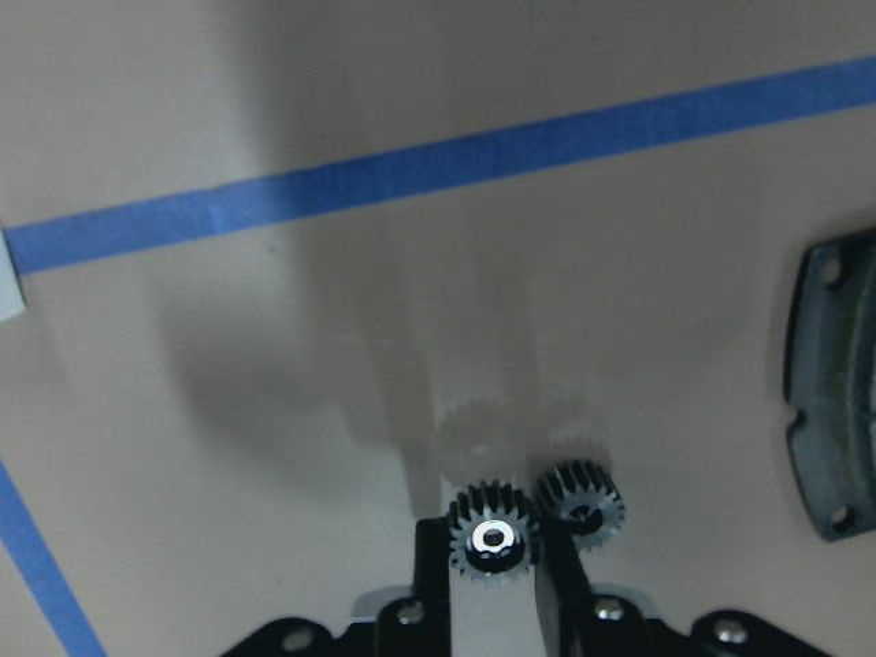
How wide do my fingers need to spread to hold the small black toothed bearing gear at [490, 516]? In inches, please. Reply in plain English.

Around 0.8 inches across.

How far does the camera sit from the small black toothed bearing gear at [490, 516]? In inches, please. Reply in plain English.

The camera is 5.9 inches from the small black toothed bearing gear at [490, 516].

